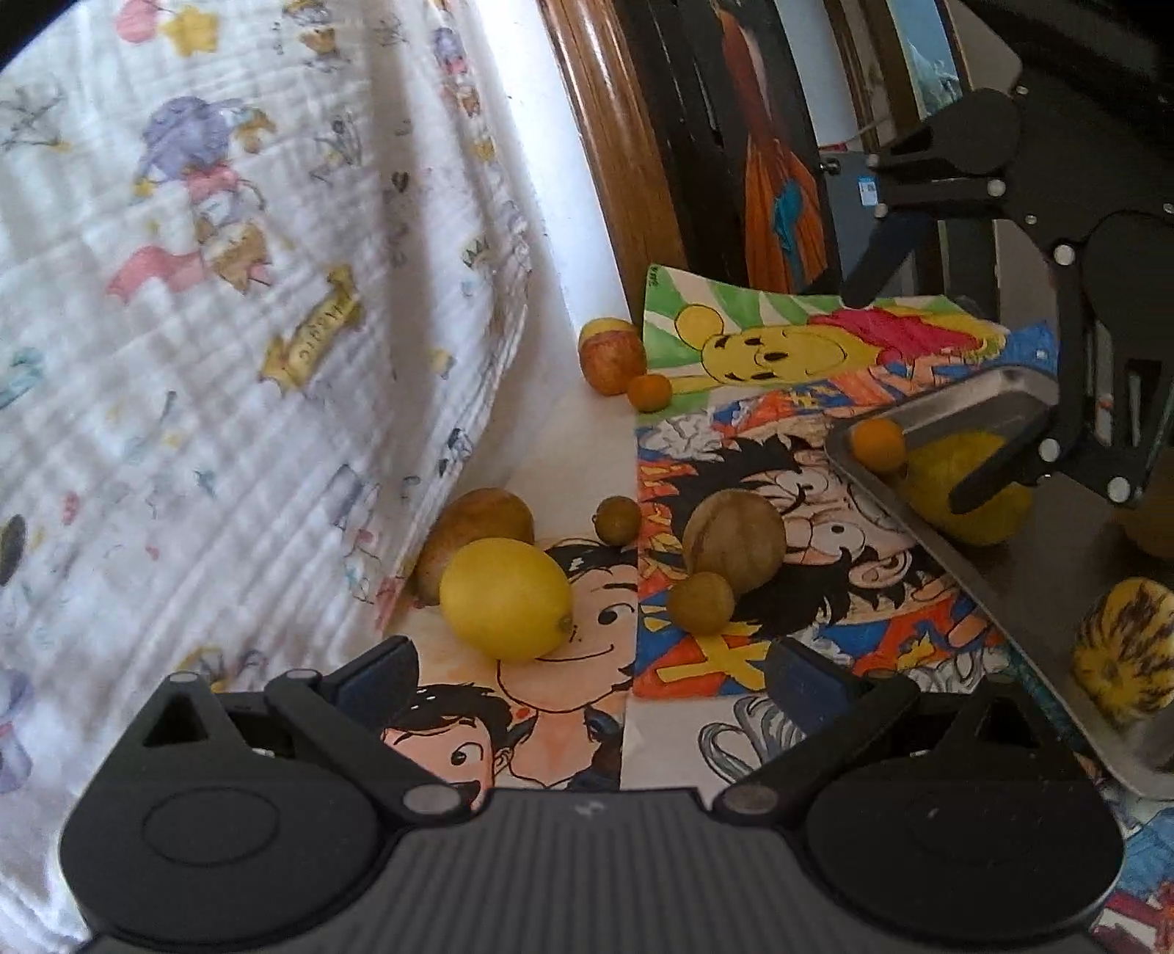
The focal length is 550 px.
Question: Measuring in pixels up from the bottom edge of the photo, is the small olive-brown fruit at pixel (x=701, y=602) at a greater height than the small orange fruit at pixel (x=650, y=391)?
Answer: No.

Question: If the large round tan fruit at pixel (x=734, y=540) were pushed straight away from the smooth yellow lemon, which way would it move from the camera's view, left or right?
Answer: Right.

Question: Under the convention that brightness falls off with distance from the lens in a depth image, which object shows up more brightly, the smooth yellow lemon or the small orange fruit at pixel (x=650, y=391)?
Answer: The smooth yellow lemon.

